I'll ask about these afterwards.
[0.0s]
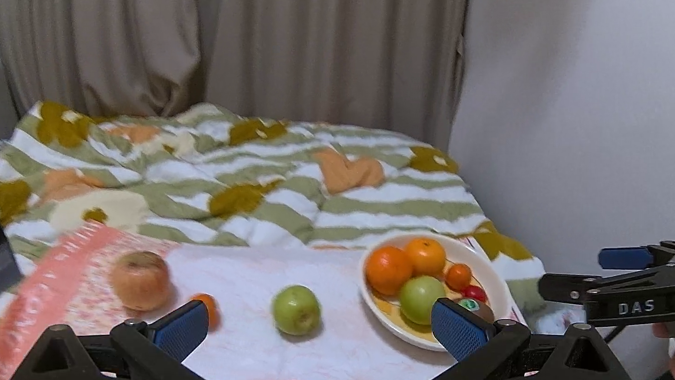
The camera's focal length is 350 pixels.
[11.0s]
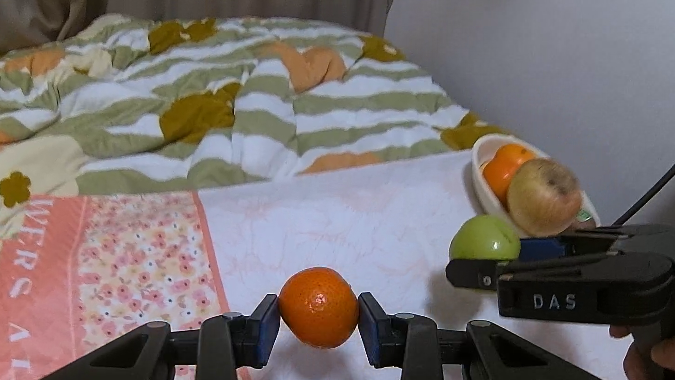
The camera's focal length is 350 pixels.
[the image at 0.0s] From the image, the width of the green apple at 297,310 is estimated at 5.2 cm.
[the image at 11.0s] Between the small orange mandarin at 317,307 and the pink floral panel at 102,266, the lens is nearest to the small orange mandarin.
